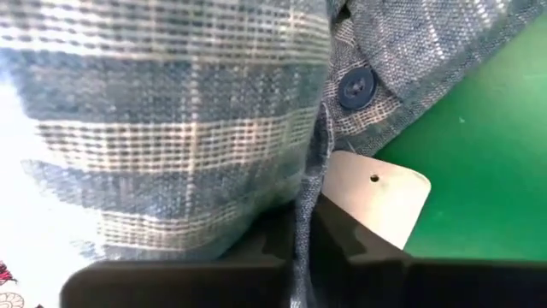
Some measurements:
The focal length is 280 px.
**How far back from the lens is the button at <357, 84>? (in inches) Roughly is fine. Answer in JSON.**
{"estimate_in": 4}

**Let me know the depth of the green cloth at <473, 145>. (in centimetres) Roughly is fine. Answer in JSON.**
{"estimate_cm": 9}

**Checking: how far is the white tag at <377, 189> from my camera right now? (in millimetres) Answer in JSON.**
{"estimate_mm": 110}

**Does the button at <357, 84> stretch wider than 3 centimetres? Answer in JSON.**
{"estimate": false}

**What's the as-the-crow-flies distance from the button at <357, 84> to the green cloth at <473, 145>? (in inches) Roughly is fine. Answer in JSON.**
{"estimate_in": 2}

